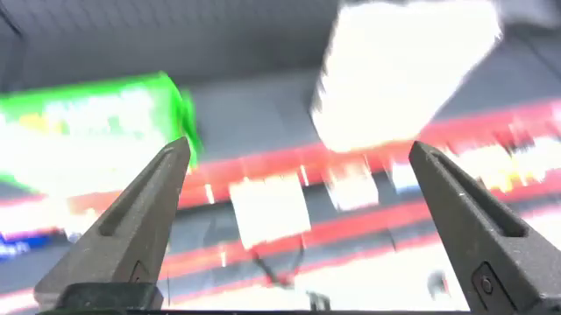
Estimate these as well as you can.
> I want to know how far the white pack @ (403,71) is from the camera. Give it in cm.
28.6 centimetres
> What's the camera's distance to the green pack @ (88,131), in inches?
10.5 inches
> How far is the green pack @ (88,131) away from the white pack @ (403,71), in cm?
30.8 centimetres
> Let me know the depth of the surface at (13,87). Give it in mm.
406 millimetres
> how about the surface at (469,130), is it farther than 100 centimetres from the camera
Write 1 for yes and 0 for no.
0
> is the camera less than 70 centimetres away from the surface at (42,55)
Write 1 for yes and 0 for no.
1
